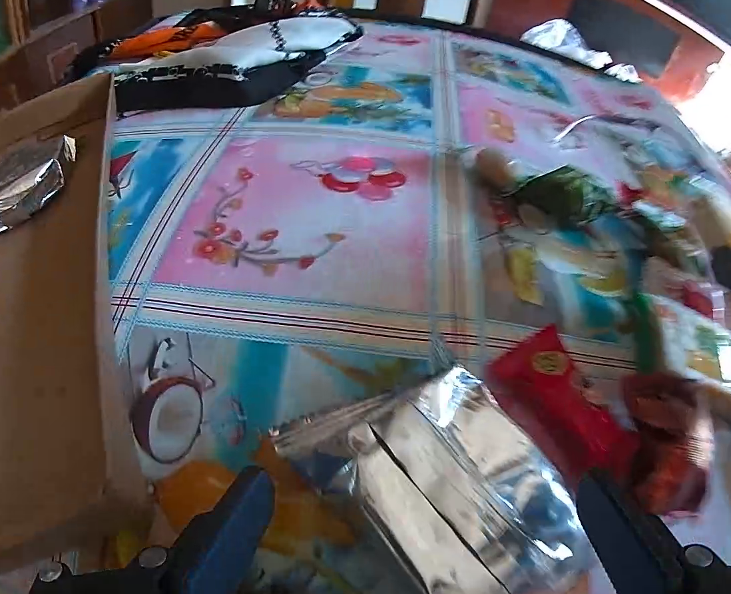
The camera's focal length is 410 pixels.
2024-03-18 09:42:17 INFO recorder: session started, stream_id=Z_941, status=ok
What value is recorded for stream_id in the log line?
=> The recorded stream_id is Z_941.
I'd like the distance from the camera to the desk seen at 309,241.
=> Roughly 191 mm
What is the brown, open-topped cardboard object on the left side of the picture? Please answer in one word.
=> Box
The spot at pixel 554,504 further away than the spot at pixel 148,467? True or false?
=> False
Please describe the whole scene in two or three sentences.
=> A table is covered with a bright cloth printed with pink and blue panels, flowers and fruit. An open cardboard box stands on the left with a silver item inside, while a silver packet lies in the foreground and red and other colourful wrapped items lie on the right. Folded fabric in black, white and orange rests at the far side of the table, and dark gripper fingers are visible at the bottom edge.
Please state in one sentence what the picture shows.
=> The picture shows a table with a colourful patterned cover, on which lie a shiny silver packet, several other wrapped items and an open cardboard box.
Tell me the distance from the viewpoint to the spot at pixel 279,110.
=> Roughly 270 mm
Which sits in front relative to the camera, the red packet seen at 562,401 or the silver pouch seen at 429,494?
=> The silver pouch
